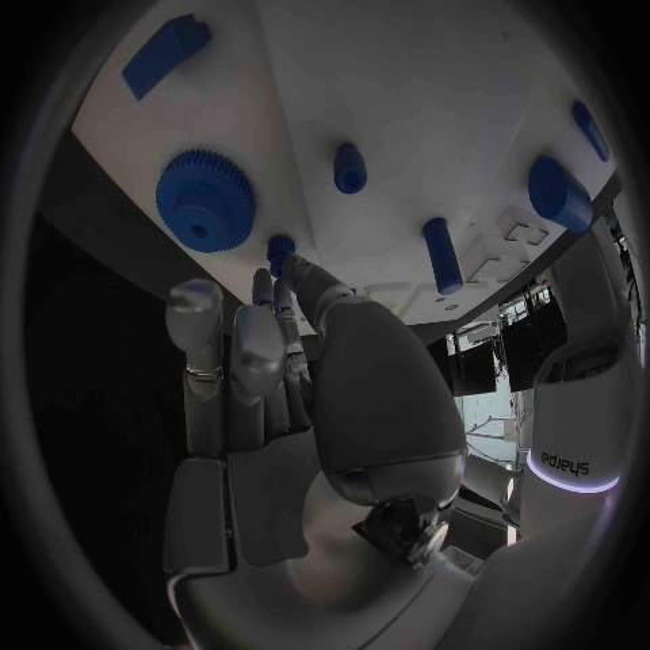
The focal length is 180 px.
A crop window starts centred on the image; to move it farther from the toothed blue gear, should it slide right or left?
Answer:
Right.
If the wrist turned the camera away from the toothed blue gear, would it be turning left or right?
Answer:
Right.
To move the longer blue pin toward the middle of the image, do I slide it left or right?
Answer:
Left.
